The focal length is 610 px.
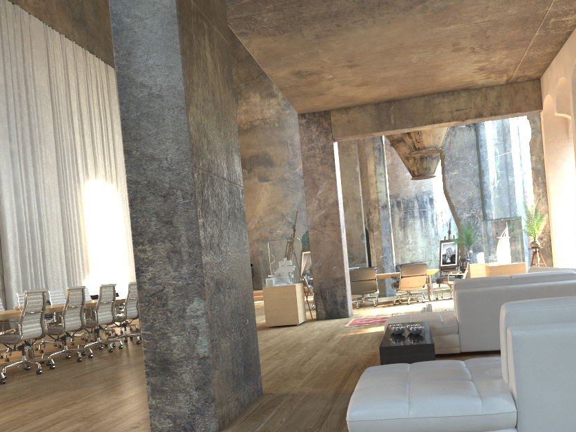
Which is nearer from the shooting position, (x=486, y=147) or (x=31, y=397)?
(x=31, y=397)

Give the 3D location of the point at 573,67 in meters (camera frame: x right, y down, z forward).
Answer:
(3.97, -2.04, 8.70)

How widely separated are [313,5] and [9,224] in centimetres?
1111

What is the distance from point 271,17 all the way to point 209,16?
115 inches

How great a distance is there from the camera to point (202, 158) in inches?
154

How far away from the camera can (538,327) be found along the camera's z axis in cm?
240

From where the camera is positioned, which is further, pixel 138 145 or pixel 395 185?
pixel 395 185

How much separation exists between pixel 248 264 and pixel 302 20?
3.78 m

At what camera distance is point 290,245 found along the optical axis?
54402 millimetres

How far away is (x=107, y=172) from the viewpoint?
20385 mm

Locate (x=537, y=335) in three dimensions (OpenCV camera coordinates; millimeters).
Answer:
(990, 476, 2369)

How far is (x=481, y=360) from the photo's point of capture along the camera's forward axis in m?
3.17

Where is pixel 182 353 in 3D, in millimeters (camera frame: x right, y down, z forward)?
(-652, 847, 3658)

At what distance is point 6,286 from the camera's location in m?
14.7

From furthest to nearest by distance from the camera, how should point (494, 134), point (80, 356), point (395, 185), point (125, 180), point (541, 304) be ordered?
1. point (494, 134)
2. point (395, 185)
3. point (125, 180)
4. point (80, 356)
5. point (541, 304)

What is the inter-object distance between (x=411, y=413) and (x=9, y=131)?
15577mm

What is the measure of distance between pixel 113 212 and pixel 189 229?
691 inches

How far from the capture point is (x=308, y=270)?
1670 centimetres

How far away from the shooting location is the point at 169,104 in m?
3.79

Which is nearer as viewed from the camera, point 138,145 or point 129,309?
point 138,145

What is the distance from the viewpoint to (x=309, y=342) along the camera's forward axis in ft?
25.7

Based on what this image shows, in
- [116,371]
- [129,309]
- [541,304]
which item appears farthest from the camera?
[129,309]

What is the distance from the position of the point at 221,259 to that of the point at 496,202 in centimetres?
5050
